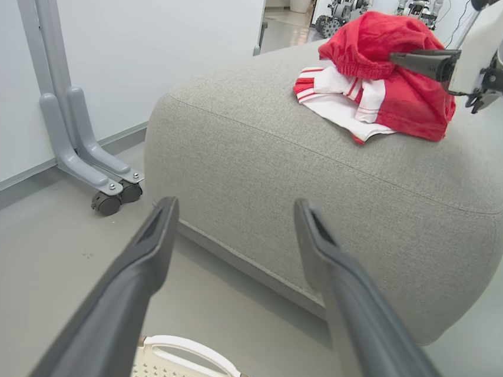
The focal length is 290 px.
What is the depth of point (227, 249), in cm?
49.8
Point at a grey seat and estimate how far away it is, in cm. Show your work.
Position in the image: (322, 184)
Edges: (156, 104), (500, 261)
Span in the image = √((500 − 156)² + (261 − 104)²) = 378 px
Physical span ≈ 51.7 cm
Distance = focal length × physical span / span in the image = 290 × 51.7 / 378 = 39.7 cm
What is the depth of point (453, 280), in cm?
32.9
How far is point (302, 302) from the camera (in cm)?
47.6
